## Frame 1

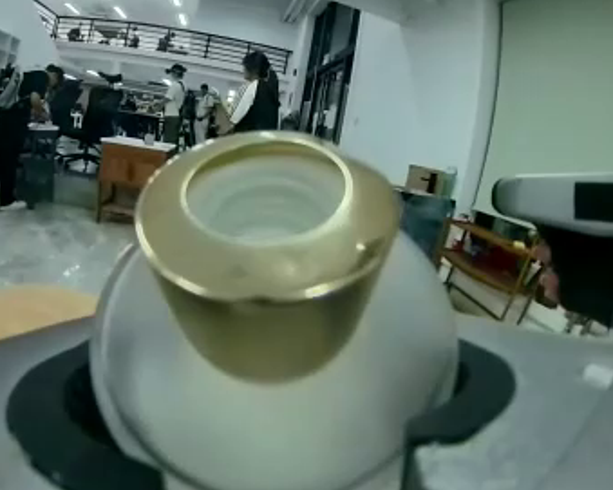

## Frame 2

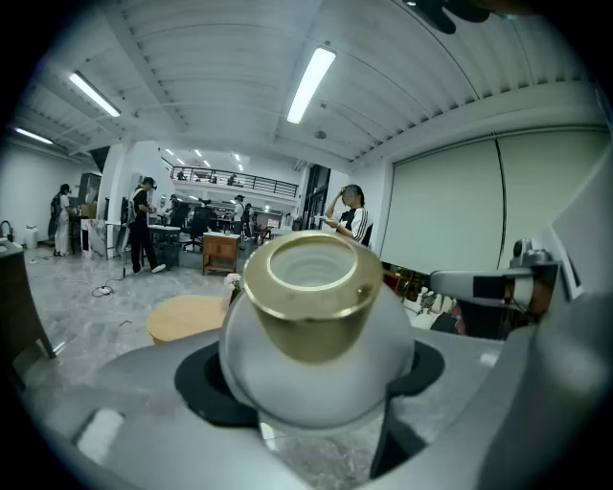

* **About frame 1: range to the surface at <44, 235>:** 1.46 meters
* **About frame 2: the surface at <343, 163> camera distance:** 2.81 meters
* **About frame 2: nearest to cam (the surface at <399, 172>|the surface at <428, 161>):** the surface at <428, 161>
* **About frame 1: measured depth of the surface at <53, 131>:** 1.66 meters
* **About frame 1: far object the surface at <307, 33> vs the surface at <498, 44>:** the surface at <307, 33>
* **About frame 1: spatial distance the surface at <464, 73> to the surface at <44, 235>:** 3.38 meters
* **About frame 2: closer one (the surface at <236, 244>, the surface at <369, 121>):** the surface at <369, 121>
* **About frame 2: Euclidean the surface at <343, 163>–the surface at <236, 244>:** 2.69 meters
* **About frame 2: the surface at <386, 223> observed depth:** 2.22 meters
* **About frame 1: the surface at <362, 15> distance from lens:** 2.82 meters
